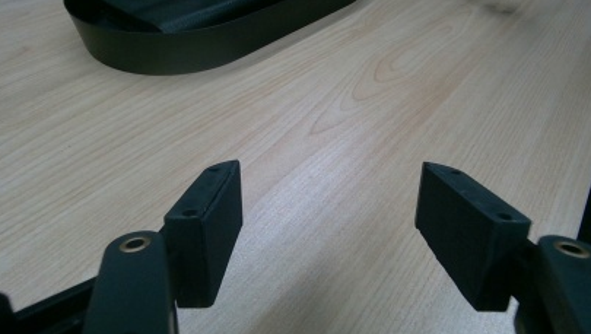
Q1. Camera-to-point (121, 48) range? Report lengths in mm. Just the number.
A1. 213

Q2. How much distance lies between point (34, 43) and point (260, 212), point to point? Report lengths in mm. Just the number.
A2. 242

Q3. what's the gap in depth from point (311, 196) to point (34, 43)
Report lengths in mm. Just the number.
A3. 88

Q4. Which is nearer to us in this shot, point (320, 126) or point (260, 212)?
A4. point (260, 212)

Q5. Give an estimate of the distance between point (19, 200) and point (129, 16). Report lengths in mm. Just the number.
A5. 156

